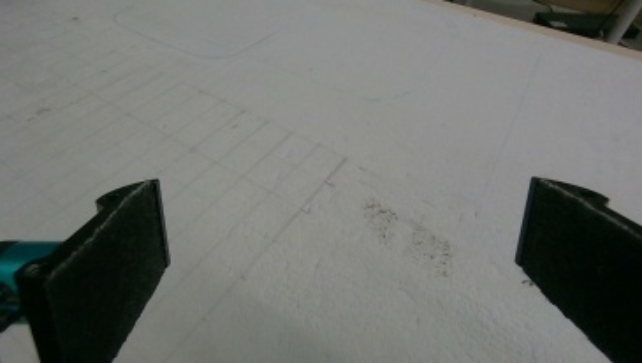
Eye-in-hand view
In this picture, how far from the camera is the spot at pixel (366,196), in m?
=> Somewhere near 0.207m.
In this picture, how far from the camera is the spot at pixel (540,7), in m?
=> Somewhere near 2.148m.
In this picture, how far from the camera is the spot at pixel (118,279), in m?
=> Somewhere near 0.070m.
In this picture, how far from the camera is the spot at pixel (30,355), in m?
=> Somewhere near 0.136m.
In this picture, how far from the camera is the spot at pixel (313,147), in m?
=> Somewhere near 0.232m.
In this picture, how far from the camera is the spot at pixel (639,60), in m?
=> Somewhere near 0.340m.
